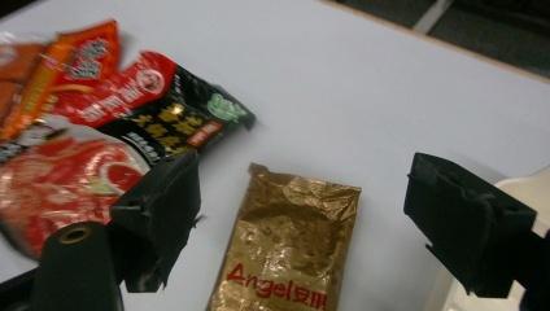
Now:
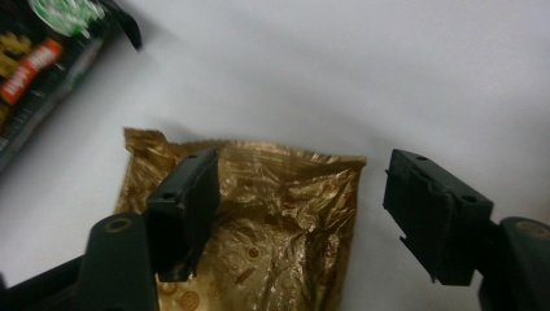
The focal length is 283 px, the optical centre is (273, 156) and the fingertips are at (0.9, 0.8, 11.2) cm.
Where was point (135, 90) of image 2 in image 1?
[245, 150]
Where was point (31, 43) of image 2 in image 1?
[202, 122]
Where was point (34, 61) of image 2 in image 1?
[205, 129]
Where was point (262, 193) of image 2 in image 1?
[310, 202]
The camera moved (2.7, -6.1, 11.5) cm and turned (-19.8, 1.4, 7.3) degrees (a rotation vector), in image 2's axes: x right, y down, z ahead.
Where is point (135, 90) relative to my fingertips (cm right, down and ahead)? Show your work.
Same point in image 1: (245, 150)
Lens distortion: small
With the camera's turn undone = (245, 150) rotated by (19.8, -1.4, -7.3) degrees = (229, 52)
Parallax in x = 229 - 135 = 94 px
Pixels from centre = 229 - 273 = -44 px
Depth = (focal length × move right - pixels from centre × move ahead) / parallax = (283 × 2.7 - (-44) × 11.5) / 94 = (764.1 - (-506)) / 94 = 1270.1 / 94 = 13.5 cm
Right of the camera = (x - centre x) × depth / focal length = (135 - 273) × 13.5 / 283 = -6.6 cm
Down from the camera = (y - centre y) × depth / focal length = (90 - 156) × 13.5 / 283 = -3.1 cm
Offset = (right, down, depth) - fingertips = (-6.6, -3.1, 13.5) - (0.9, 0.8, 11.2) = (-7.5, -3.9, 2.3) cm
Between the fingers? no
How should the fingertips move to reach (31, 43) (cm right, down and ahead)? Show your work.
Same point in image 1: (202, 122)
Lens distortion: small
With the camera's turn undone = (202, 122) rotated by (19.8, -1.4, -7.3) degrees = (176, 25)
Parallax in x = 176 - 31 = 145 px
Pixels from centre = 176 - 273 = -97 px
Depth = (focal length × move right - pixels from centre × move ahead) / parallax = (283 × 2.7 - (-97) × 11.5) / 145 = (764.1 - (-1115.5)) / 145 = 1879.6 / 145 = 13.0 cm
Right of the camera = (x - centre x) × depth / focal length = (31 - 273) × 13.0 / 283 = -11.1 cm
Down from the camera = (y - centre y) × depth / focal length = (43 - 156) × 13.0 / 283 = -5.2 cm
Offset = (right, down, depth) - fingertips = (-11.1, -5.2, 13.0) - (0.9, 0.8, 11.2) = (-12.0, -6.0, 1.8) cm
Between the fingers? no
